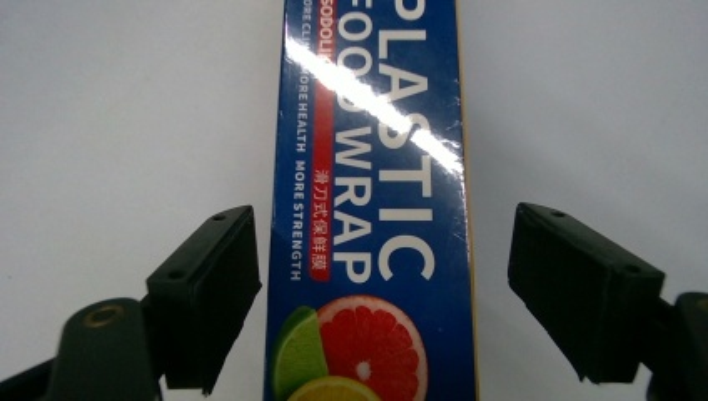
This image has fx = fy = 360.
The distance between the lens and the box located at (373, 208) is 4in.
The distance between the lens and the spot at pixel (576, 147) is 6in.
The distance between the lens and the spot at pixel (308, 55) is 4in.
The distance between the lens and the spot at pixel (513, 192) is 6in.
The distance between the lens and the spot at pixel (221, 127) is 6in.
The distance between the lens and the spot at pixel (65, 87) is 6in.
